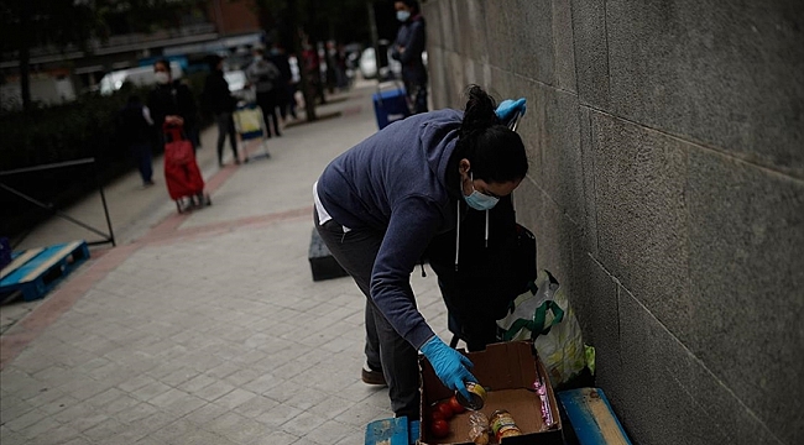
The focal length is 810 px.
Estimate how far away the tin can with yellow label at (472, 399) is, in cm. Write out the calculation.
Opposite edges: (455, 395), (486, 395)
Physical size ≈ 10.9 cm
Apparent size = 486 − 455 = 31 px
Depth = focal length × physical size ÷ apparent size = 810 × 10.9 ÷ 31 = 284.8 cm
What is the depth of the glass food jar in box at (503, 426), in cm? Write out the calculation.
Opposite edges: (495, 411), (509, 437)
Physical size ≈ 11.3 cm
Apparent size = √((509 − 495)² + (437 − 411)²) = 30 px
Depth = focal length × physical size ÷ apparent size = 810 × 11.3 ÷ 30 = 305.1 cm
